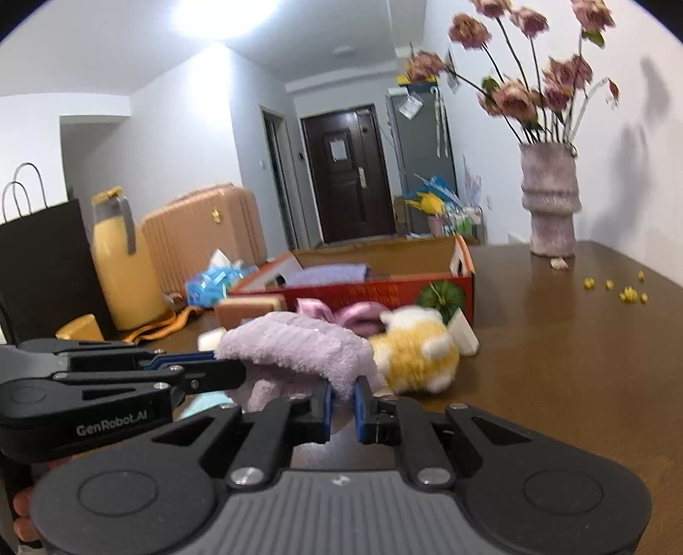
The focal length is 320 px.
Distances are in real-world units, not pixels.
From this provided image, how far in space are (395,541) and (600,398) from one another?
0.269 m

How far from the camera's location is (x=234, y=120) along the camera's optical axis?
254.3cm

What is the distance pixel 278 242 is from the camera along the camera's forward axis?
137.77 inches

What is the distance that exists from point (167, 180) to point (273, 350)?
3465 mm

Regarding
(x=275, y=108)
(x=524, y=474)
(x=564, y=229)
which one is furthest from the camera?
(x=275, y=108)

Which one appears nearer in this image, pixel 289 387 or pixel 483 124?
pixel 289 387

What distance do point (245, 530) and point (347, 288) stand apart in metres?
0.339

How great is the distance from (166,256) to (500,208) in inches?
63.54

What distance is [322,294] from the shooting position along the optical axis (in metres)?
0.383

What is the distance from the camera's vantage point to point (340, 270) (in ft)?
1.812

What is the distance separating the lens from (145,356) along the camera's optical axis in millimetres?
167

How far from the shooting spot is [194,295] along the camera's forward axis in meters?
0.595

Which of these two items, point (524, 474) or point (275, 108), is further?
point (275, 108)

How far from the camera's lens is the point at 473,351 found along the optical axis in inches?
12.07

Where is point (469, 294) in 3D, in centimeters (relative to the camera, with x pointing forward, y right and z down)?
(34.0, 14.3, -1.5)

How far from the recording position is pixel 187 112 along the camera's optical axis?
2467mm

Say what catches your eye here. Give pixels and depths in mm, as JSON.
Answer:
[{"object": "yellow-and-white plush", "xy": [416, 356], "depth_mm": 248}]

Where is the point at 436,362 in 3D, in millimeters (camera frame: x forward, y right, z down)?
(245, 75, 43)
